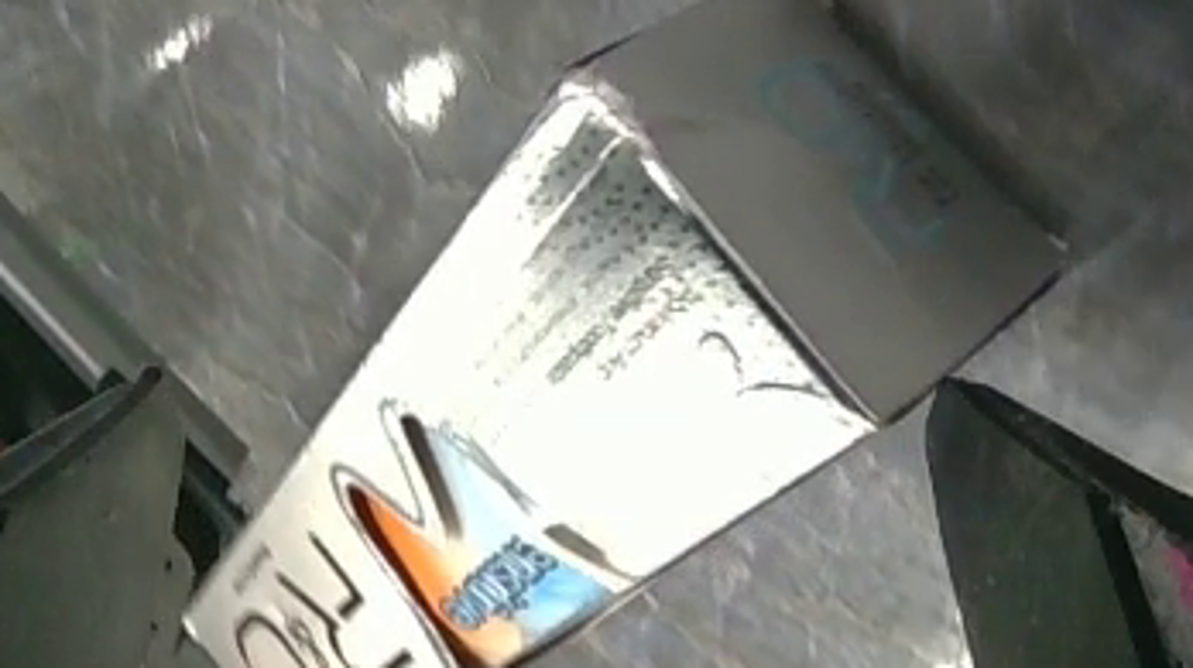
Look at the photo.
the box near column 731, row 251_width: 4.5 cm
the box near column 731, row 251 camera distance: 13.0 cm
